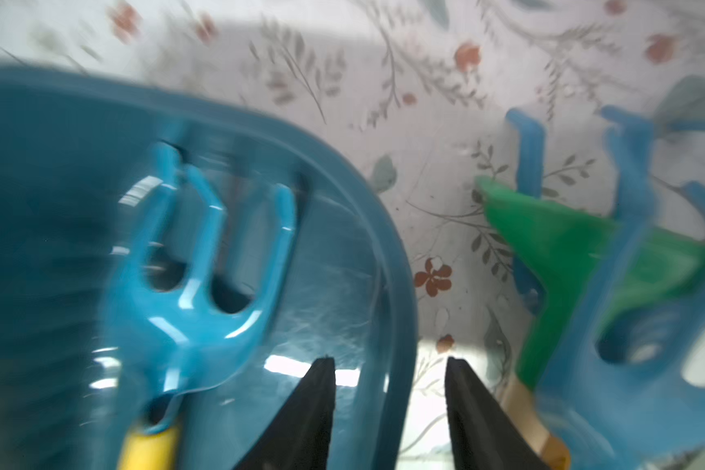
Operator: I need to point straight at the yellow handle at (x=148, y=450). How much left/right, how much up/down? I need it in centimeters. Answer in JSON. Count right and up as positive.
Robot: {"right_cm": -10.4, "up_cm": -4.8}
